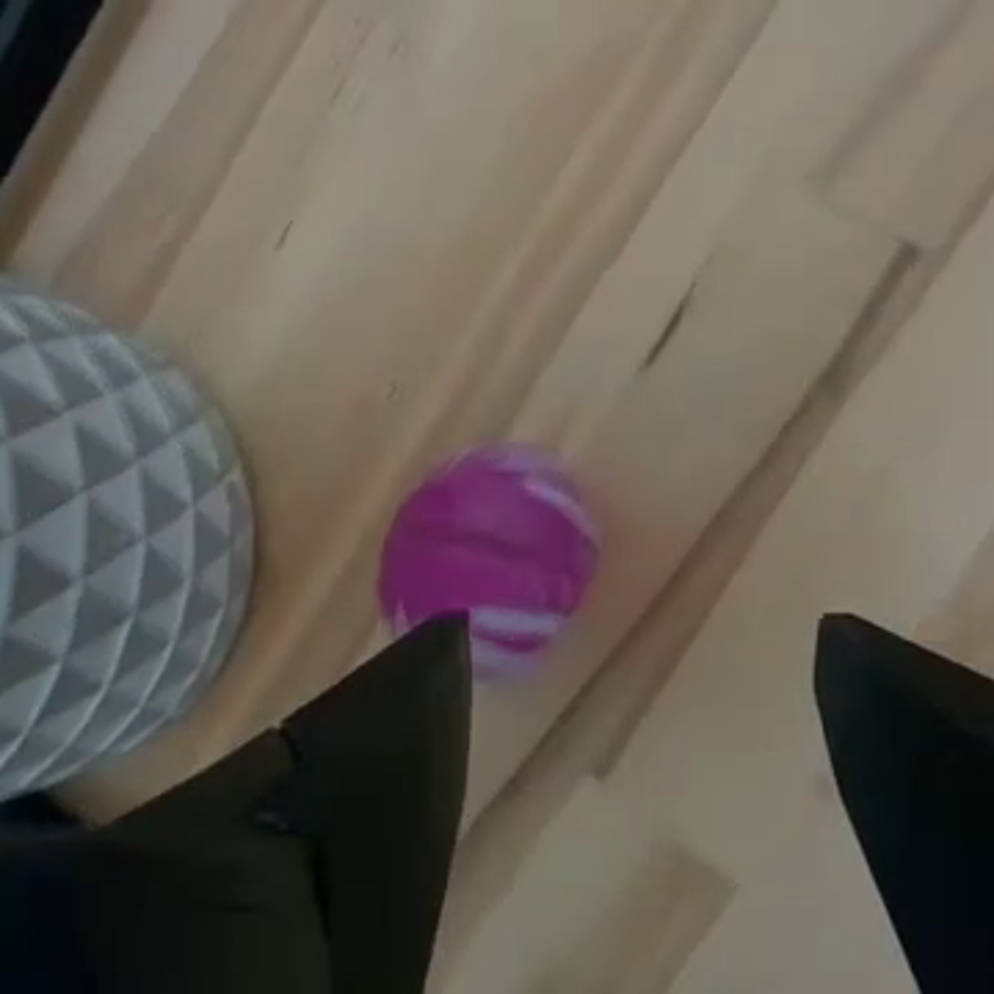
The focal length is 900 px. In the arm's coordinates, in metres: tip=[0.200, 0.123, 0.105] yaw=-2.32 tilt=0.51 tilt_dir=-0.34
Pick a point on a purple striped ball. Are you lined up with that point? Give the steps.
Purple striped ball: pixel (487, 553)
Spot straight below the gripper: (709, 635)
Gap right in the picture ≈ -0.045 m
Gap up in the picture ≈ 0.019 m
Picture right, in the arm's axes = (cos(yaw), sin(yaw)) = (cos(-2.32), sin(-2.32)) = (-0.681, -0.732)
Picture up, in the arm's axes = (-sin(yaw), cos(yaw)) = (0.732, -0.681)
Move = gap right × picture right + gap up × picture up = -0.045 × (-0.681, -0.732) + 0.019 × (0.732, -0.681) = (0.045, 0.020) m
New position = tip + move = (0.200, 0.123) + (0.045, 0.020) = (0.245, 0.143) m
Distance to move = √(0.045² + 0.020²) = 0.049 m
Lined up (within 0.02 m)? 0.049 ≥ 0.02, so no
